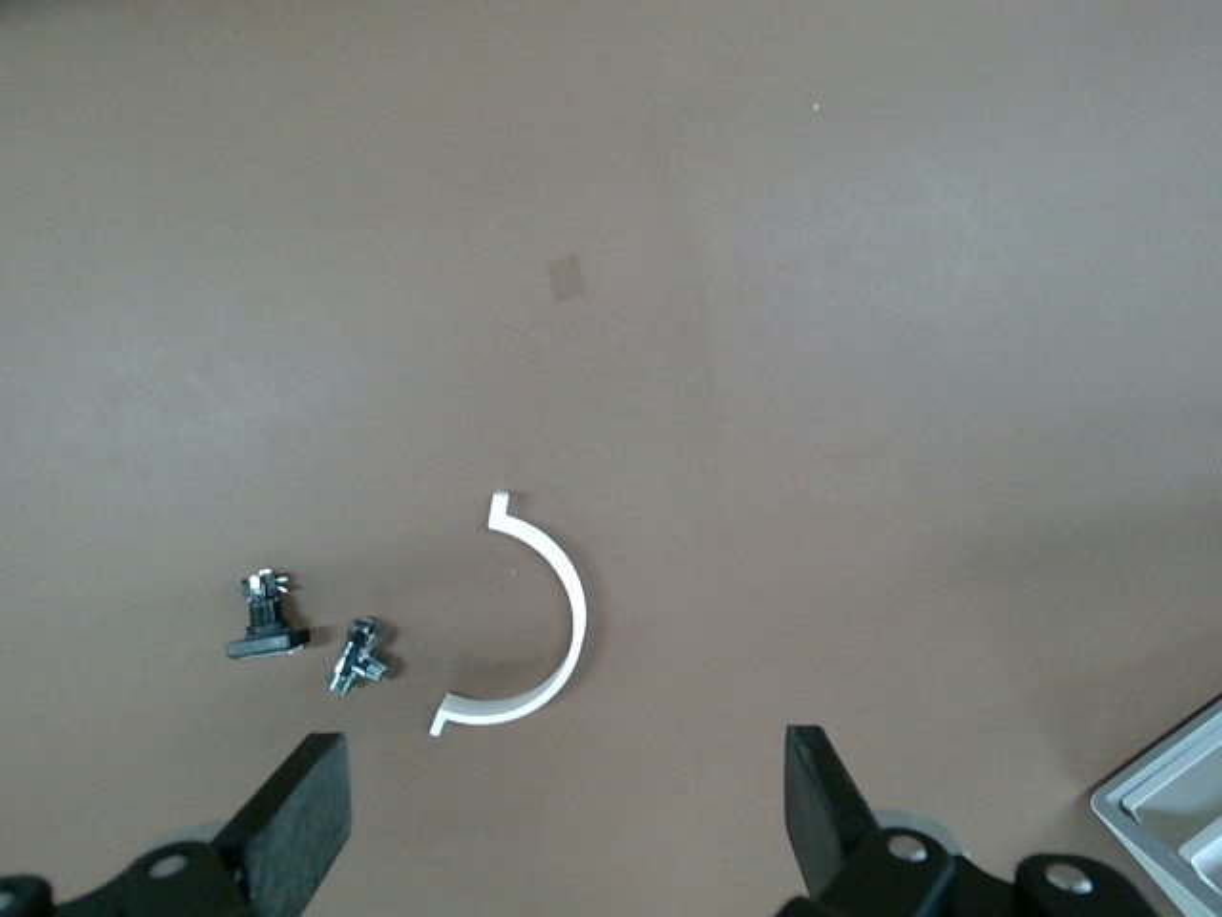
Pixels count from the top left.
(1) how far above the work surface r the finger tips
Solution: The drop is 15.5 in.
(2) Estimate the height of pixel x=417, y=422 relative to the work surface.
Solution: Its height is 0.0 in.
